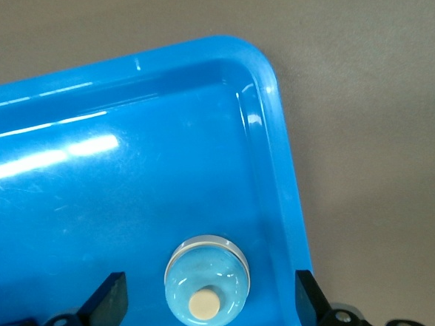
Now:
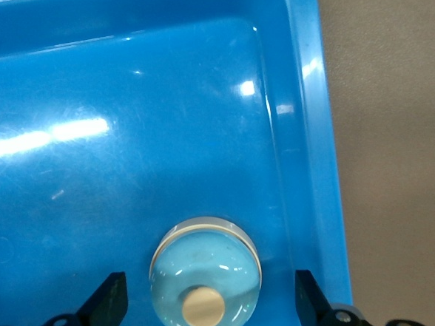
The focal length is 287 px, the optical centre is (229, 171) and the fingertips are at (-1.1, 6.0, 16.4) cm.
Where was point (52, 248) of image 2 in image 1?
[89, 261]
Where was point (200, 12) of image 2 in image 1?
[192, 80]
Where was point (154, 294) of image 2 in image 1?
[168, 296]
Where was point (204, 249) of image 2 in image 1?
[204, 261]
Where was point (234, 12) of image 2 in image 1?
[217, 79]
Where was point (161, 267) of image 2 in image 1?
[173, 275]
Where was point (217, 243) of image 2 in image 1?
[214, 256]
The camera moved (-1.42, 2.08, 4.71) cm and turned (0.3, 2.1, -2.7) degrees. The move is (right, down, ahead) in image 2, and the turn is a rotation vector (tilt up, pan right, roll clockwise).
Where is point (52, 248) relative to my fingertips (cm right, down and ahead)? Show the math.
Match in image 1: (89, 261)
Lens distortion: small
With the camera's turn undone = (89, 261) rotated by (-0.3, -2.1, 2.7) degrees = (71, 257)
Parallax in x = 71 - 52 = 19 px
Pixels from centre = 71 - 229 = -158 px
Depth = (focal length * move right - pixels from centre * move ahead) / parallax = (287 * (-1.42) - (-158) * 4.71) / 19 = (-407.54 - (-744.18)) / 19 = 336.64 / 19 = 17.7 cm
Right of the camera = (x - centre x) * depth / focal length = (52 - 229) * 17.7 / 287 = -10.9 cm
Down from the camera = (y - centre y) * depth / focal length = (248 - 171) * 17.7 / 287 = 4.7 cm
Offset = (right, down, depth) - fingertips = (-10.9, 4.7, 17.7) - (-1.1, 6.0, 16.4) = (-9.8, -1.3, 1.3) cm
Would closing now pinch that exact spot? no
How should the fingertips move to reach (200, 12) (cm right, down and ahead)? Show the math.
Match in image 1: (192, 80)
Lens distortion: small
With the camera's turn undone = (192, 80) rotated by (-0.3, -2.1, 2.7) degrees = (186, 79)
Parallax in y = 79 - 12 = 67 px
Pixels from centre = 79 - 171 = -92 px
Depth = (focal length * move down - pixels from centre * move ahead) / parallax = (287 * 2.08 - (-92) * 4.71) / 67 = (596.96 - (-433.32)) / 67 = 1030.28 / 67 = 15.4 cm
Right of the camera ~ -1.6 cm
Down from the camera ~ -8.7 cm
Offset = (right, down, depth) - fingertips = (-1.6, -8.7, 15.4) - (-1.1, 6.0, 16.4) = (-0.5, -14.7, -1.0) cm
Would closing now pinch that exact spot? no
